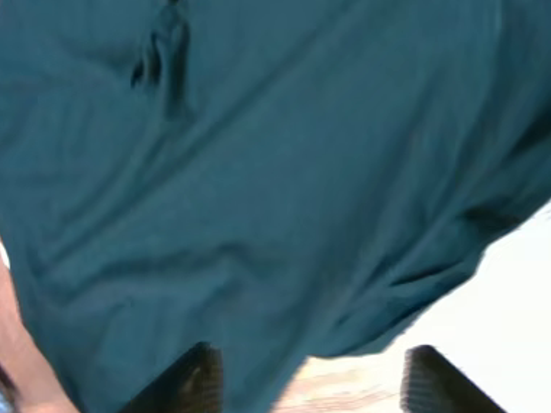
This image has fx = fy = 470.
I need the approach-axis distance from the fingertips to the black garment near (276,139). 0.246 meters
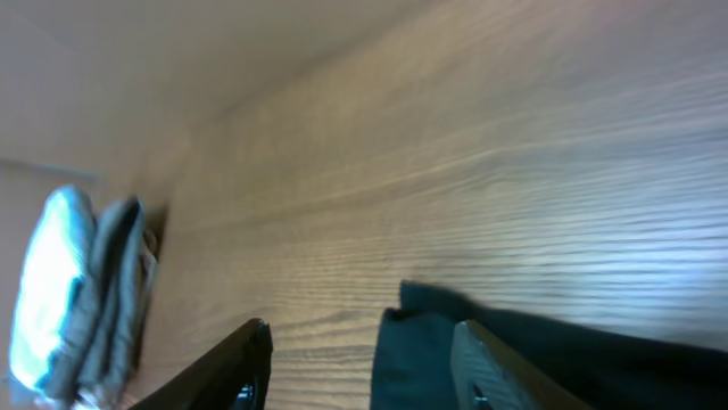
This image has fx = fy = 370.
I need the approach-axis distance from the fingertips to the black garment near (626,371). 0.049 meters
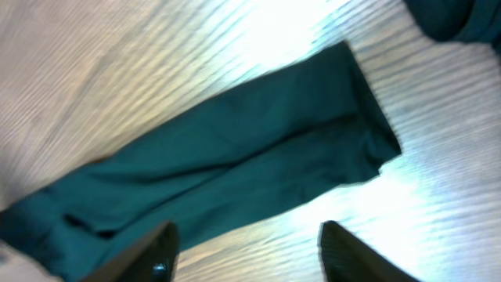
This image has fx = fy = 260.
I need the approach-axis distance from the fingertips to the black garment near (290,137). 0.158 meters
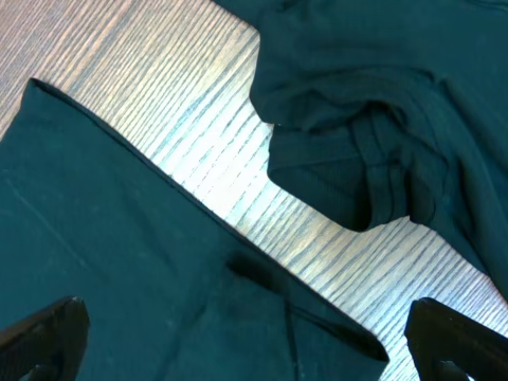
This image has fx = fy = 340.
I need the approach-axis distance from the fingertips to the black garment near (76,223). 0.156 meters
